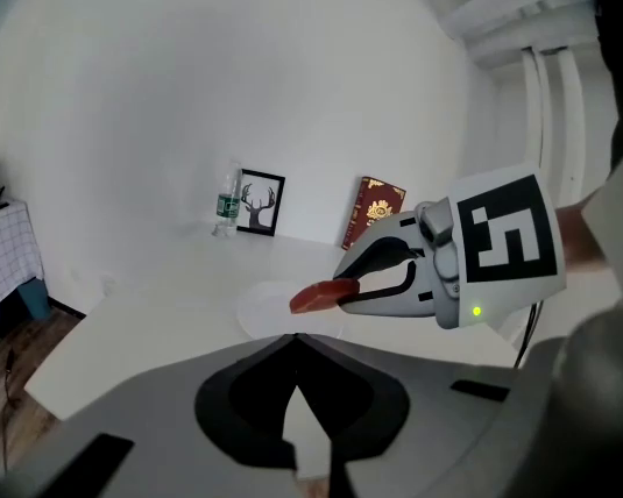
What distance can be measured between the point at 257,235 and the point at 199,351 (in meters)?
0.438

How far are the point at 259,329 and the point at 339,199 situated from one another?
526 millimetres

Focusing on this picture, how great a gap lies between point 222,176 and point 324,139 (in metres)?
0.360

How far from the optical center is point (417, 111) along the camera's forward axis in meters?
0.553

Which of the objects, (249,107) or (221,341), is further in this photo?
(249,107)

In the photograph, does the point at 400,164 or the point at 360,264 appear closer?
the point at 360,264

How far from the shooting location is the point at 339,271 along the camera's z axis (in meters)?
0.203

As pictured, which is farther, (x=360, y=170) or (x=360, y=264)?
(x=360, y=170)

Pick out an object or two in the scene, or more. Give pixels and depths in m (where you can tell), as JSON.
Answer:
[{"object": "water bottle", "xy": [226, 206]}, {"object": "meat", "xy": [320, 292], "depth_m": 0.168}, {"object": "plate", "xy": [261, 310], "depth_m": 0.252}]

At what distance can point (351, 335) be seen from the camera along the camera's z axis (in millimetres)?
255

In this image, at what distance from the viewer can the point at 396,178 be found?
641 mm

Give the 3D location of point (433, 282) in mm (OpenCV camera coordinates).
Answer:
(99, 27, 128)

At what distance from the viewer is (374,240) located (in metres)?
0.180

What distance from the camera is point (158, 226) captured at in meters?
0.492

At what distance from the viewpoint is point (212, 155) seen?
1.535 ft

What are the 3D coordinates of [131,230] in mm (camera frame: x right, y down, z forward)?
(-681, -65, 467)

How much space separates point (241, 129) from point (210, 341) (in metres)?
0.580

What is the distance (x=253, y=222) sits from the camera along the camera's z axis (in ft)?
1.844
